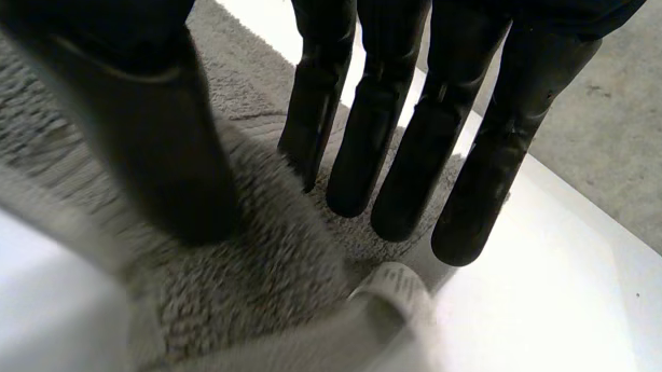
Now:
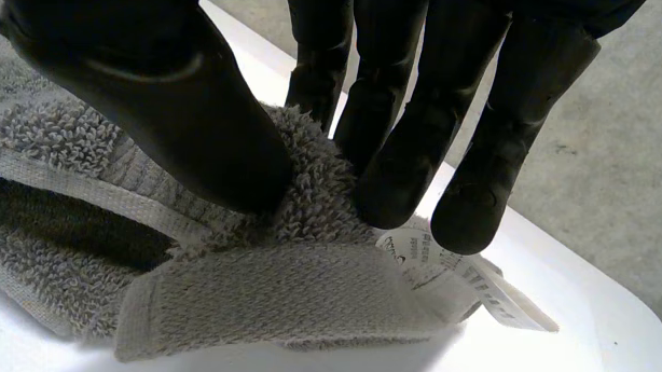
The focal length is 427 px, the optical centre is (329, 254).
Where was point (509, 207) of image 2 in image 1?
[530, 155]
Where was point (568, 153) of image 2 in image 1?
[601, 96]
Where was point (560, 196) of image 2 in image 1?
[587, 144]
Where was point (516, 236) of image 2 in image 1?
[537, 181]
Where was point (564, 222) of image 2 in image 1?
[589, 173]
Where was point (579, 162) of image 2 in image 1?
[612, 106]
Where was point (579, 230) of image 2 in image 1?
[605, 182]
